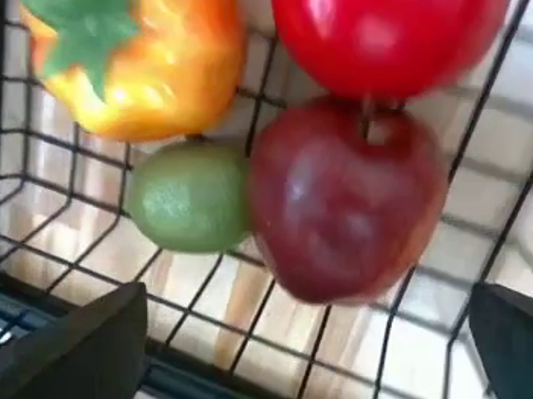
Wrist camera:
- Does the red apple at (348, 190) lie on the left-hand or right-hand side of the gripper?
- Right, judging by the image.
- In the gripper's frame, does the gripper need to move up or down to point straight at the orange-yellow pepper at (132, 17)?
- It's up in the gripper's frame.
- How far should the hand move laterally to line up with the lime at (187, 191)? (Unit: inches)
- Roughly 1.6 inches left.
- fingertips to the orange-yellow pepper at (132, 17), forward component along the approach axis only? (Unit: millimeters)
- 61 millimeters.
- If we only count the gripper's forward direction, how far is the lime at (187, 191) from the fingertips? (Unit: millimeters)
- 79 millimeters.
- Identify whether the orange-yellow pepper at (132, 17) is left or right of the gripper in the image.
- I'd say left.
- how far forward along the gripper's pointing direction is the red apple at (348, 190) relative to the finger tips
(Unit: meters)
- About 0.047 meters, forward only.
